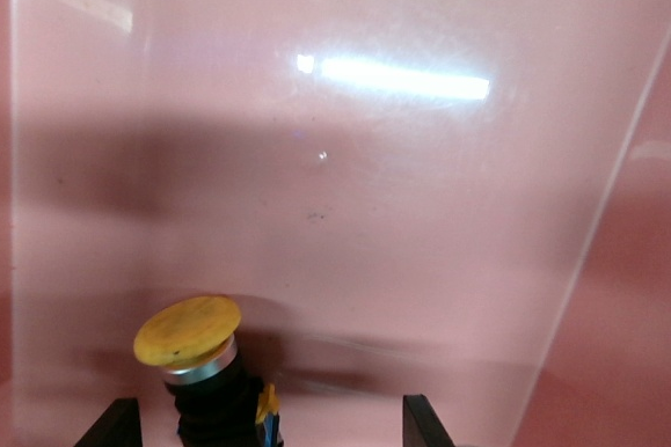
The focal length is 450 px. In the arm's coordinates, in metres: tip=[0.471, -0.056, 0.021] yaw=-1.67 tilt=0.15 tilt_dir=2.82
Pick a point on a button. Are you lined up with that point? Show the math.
Button: pixel (213, 408)
Spot straight below the gripper: (275, 398)
Offset right in the picture ≈ -0.021 m
Offset up in the picture ≈ 0.006 m (measured in the arm's xy plane; from this camera angle, the point appears below the landing spot)
Picture right, in the arm's axes = (cos(yaw), sin(yaw)) = (cos(-1.67), sin(-1.67)) = (-0.099, -0.995)
Picture up, in the arm's axes = (-sin(yaw), cos(yaw)) = (0.995, -0.099)
Move = offset right × picture right + offset up × picture up = -0.021 × (-0.099, -0.995) + 0.006 × (0.995, -0.099) = (0.008, 0.020) m
New position = tip + move = (0.471, -0.056) + (0.008, 0.020) = (0.479, -0.036) m
Length of the move = √(0.008² + 0.020²) = 0.022 m
Lined up (within 0.02 m)? 0.022 ≥ 0.02, so no
